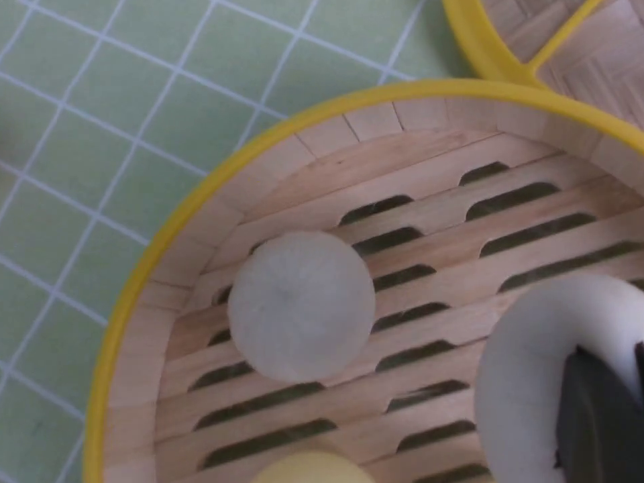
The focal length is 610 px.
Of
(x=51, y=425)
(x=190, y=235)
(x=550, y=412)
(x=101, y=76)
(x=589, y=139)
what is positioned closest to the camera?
(x=550, y=412)

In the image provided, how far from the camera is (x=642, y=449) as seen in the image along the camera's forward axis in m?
0.078

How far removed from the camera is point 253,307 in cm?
22.2

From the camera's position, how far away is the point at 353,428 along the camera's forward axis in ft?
0.767

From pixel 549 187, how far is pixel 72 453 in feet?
0.835

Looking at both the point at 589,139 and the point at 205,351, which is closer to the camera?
the point at 589,139

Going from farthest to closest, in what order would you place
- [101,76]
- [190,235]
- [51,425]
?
[101,76] > [51,425] > [190,235]

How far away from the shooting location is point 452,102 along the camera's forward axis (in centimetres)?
22.6

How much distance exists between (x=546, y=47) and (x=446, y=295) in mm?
114

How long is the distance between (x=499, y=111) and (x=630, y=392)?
149mm

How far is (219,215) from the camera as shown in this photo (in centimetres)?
24.8

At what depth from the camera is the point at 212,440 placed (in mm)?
245

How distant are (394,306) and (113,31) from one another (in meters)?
0.246

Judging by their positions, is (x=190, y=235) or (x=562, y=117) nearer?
(x=562, y=117)

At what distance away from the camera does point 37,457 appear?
31.2cm

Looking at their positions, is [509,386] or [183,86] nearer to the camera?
[509,386]

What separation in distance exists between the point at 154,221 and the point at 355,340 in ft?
0.506

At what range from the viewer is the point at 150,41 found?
357mm

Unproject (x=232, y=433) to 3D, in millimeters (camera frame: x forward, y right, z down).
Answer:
(246, -36, 76)

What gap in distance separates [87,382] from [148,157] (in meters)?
0.120

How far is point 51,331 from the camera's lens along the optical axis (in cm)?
32.9

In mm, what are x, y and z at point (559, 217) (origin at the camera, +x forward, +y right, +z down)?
(231, 92, -10)

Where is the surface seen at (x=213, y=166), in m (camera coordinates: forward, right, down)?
(0.323, -0.056, -0.039)
